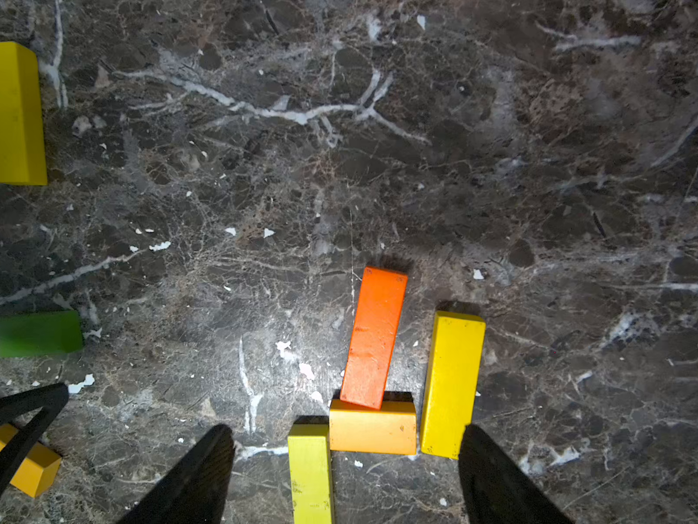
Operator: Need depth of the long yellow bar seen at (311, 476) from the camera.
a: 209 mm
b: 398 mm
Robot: a
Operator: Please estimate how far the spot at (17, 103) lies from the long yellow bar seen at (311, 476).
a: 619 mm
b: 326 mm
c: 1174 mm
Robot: b
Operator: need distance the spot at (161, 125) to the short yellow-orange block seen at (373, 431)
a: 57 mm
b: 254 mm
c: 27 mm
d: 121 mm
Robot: b
